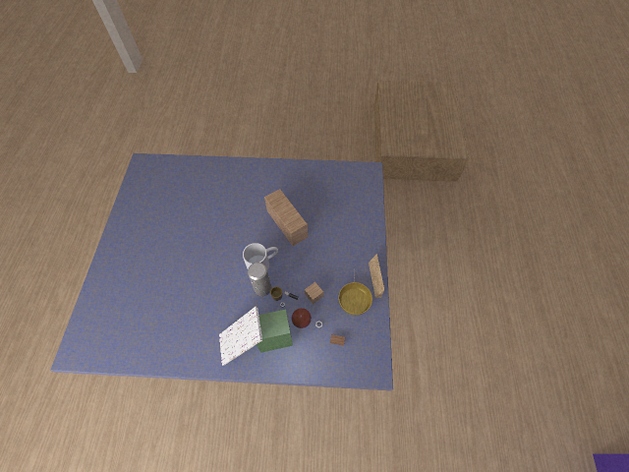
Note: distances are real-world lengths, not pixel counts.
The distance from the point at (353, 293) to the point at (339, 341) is 15.6 cm.
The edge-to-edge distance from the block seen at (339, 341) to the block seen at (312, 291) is 10.7 cm.
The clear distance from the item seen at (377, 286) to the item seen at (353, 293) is 1.9 cm.
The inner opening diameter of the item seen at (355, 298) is 9.5 cm.
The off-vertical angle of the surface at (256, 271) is 88°.
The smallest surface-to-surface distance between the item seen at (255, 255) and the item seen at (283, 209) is 5.4 cm.
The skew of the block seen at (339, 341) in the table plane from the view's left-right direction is 11°.
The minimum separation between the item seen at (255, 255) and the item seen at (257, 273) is 2.0 cm.
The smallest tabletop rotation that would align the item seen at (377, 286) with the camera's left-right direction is 84°.
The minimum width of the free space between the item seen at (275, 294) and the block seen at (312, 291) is 6.5 cm.
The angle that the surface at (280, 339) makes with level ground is 89°.
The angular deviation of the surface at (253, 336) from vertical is 39°.
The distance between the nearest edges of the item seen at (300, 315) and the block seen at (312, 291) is 3.2 cm.
